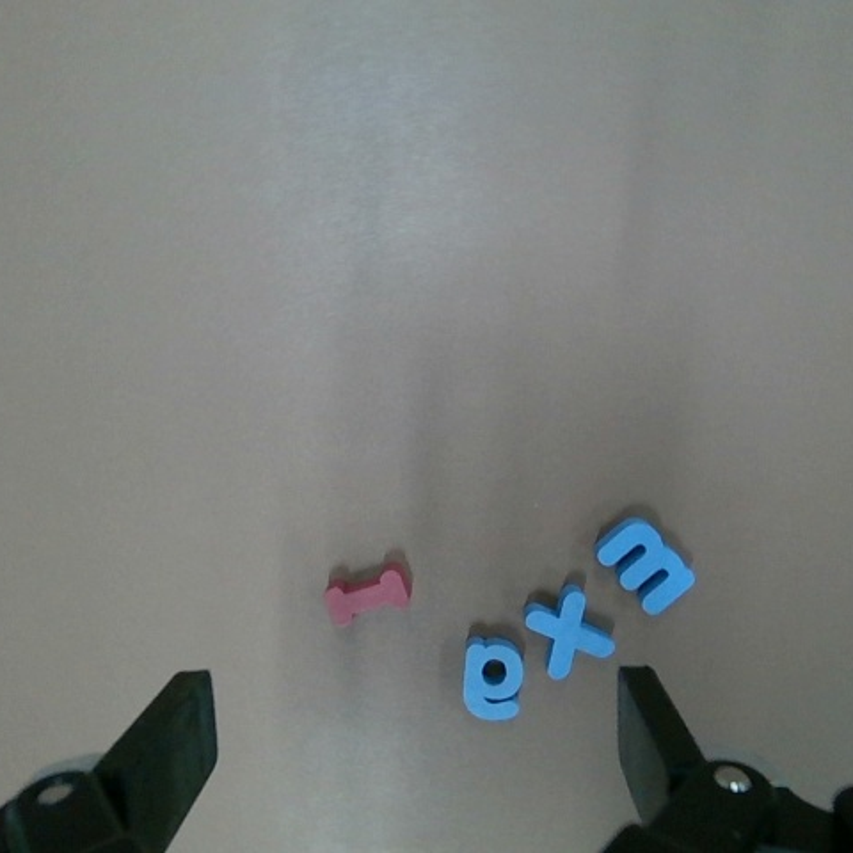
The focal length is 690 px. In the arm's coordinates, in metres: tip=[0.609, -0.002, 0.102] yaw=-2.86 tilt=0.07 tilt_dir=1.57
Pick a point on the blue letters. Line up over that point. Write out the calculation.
Blue letters: at (574, 624)
Spot straight below the gripper: (437, 529)
Gap right in the image ≈ 0.053 m
Gap up in the image ≈ -0.038 m
Image right, in the arm's axes = (cos(yaw), sin(yaw)) = (cos(-2.86), sin(-2.86)) = (-0.961, -0.278)
Image up, in the arm's axes = (-sin(yaw), cos(yaw)) = (0.278, -0.961)
Move = gap right × image right + gap up × image up = 0.053 × (-0.961, -0.278) + (-0.038) × (0.278, -0.961) = (-0.061, 0.022) m
Target = tip + move = (0.609, -0.002) + (-0.061, 0.022) = (0.548, 0.020) m
Length of the move = √((-0.061)² + 0.022²) = 0.065 m
Lined up to begin with (within 0.02 m)? 0.065 ≥ 0.02, so no
